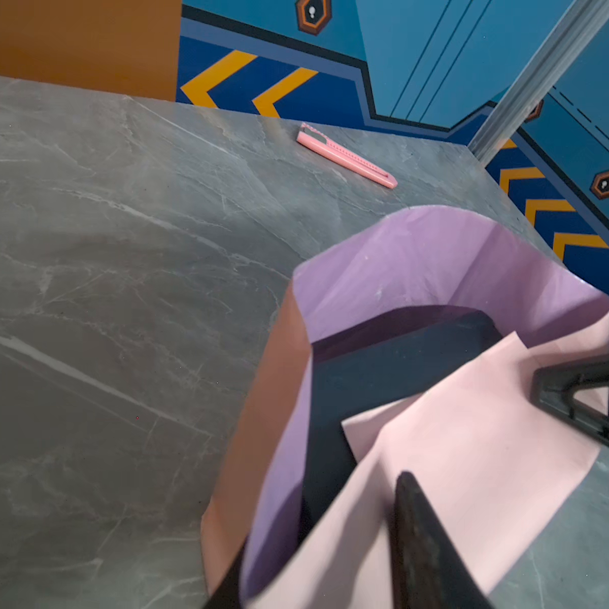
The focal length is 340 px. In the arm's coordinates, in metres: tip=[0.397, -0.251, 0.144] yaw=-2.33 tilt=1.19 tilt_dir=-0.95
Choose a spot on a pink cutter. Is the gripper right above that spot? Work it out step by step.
Pink cutter: pixel (313, 138)
Going straight down, the gripper lands at: (343, 496)
Gap right in the picture ~ 0.012 m, ignoring height (the point only appears left of the landing spot because of the viewpoint)
Gap up in the picture ~ 0.385 m
Picture right, in the arm's axes = (cos(yaw), sin(yaw)) = (cos(-2.33), sin(-2.33)) = (-0.688, -0.725)
Picture up, in the arm's axes = (-sin(yaw), cos(yaw)) = (0.725, -0.688)
Move = gap right * picture right + gap up * picture up = 0.012 * (-0.688, -0.725) + 0.385 * (0.725, -0.688) = (0.271, -0.274) m
Goal = tip + move = (0.397, -0.251) + (0.271, -0.274) = (0.668, -0.525) m
Length of the move = sqrt(0.271**2 + (-0.274)**2) = 0.385 m
Lined up (within 0.02 m)? 0.385 >= 0.02, so no
